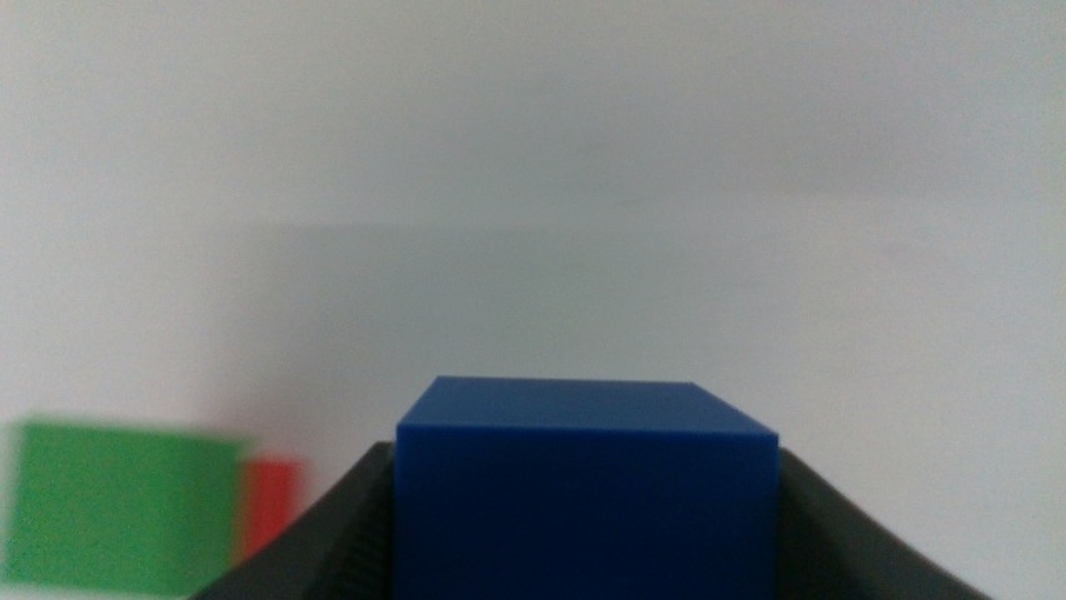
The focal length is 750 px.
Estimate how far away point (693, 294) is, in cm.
32.4
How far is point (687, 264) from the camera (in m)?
0.328
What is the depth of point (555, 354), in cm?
31.7
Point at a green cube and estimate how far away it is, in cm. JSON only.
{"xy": [124, 509], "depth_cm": 21.8}
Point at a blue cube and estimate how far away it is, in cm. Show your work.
Location: (587, 489)
Opposite edges: (395, 488), (777, 488)
Size in pixels = 777 - 395 = 382 px
Physical size ≈ 5.3 cm
Distance = focal length · physical size / size in pixels = 750 · 5.3 / 382 = 10.4 cm
